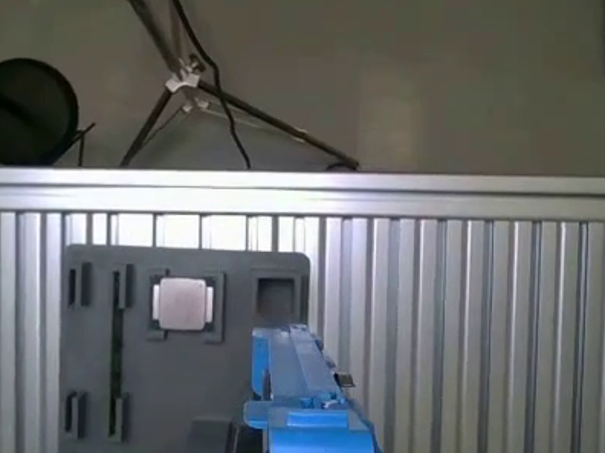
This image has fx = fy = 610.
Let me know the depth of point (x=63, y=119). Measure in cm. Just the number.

125.4

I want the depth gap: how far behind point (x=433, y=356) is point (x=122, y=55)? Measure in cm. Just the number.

78.6

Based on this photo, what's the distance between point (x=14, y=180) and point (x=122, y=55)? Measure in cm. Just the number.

88.9

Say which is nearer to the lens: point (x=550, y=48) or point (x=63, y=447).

point (x=63, y=447)

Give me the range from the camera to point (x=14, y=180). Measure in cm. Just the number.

49.2

